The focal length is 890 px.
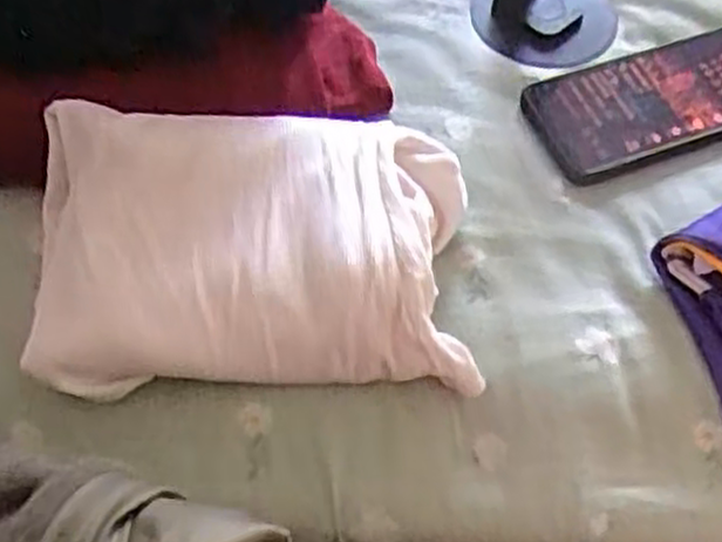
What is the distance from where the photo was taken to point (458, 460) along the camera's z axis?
420 millimetres

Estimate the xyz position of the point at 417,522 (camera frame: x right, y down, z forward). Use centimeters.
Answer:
(2.7, 12.1, 42.1)

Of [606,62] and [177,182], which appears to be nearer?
[177,182]

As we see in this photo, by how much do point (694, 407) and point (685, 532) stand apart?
2.40 inches

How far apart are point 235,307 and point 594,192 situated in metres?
0.22

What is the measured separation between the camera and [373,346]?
0.41m

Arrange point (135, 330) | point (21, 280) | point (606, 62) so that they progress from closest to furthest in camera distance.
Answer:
point (135, 330) < point (21, 280) < point (606, 62)

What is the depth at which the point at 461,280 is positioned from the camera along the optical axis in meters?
0.47

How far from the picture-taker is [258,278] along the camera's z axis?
404 mm

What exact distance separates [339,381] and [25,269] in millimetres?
172

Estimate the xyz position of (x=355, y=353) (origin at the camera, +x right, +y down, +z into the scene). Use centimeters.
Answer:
(-0.2, 3.8, 41.3)

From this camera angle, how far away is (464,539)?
41.9 centimetres

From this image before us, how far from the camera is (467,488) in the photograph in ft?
1.36

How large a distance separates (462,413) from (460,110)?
0.641 feet

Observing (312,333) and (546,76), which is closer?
(312,333)

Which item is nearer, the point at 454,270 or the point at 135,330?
the point at 135,330

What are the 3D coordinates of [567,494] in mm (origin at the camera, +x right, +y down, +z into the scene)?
(98, 105, 410)

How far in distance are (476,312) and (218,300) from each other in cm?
13.2

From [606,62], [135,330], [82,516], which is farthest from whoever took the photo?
[606,62]

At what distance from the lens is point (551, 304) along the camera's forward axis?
45.4 cm

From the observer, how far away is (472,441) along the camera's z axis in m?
0.42

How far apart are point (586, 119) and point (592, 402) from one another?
0.18m

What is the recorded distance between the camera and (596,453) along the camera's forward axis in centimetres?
41.7
